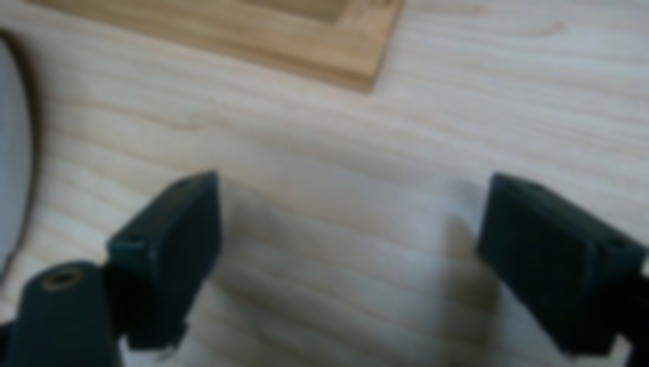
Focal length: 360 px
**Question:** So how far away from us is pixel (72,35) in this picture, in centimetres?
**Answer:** About 14.1 centimetres from the camera.

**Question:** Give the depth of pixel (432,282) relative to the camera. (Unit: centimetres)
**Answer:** About 9.9 centimetres from the camera.

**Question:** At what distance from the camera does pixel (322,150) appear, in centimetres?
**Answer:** That's 11.8 centimetres.

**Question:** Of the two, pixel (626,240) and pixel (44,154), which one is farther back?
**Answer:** Pixel (44,154), it's more distant.

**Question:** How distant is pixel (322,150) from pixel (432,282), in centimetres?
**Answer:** They're about 5.3 centimetres apart.

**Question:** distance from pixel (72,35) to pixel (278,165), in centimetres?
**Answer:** Around 10.7 centimetres.

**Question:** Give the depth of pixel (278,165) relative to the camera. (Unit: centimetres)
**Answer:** About 11.5 centimetres from the camera.

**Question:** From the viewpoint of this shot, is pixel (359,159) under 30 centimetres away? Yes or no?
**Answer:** yes

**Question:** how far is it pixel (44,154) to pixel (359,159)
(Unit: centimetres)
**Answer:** Looks like 10.5 centimetres.

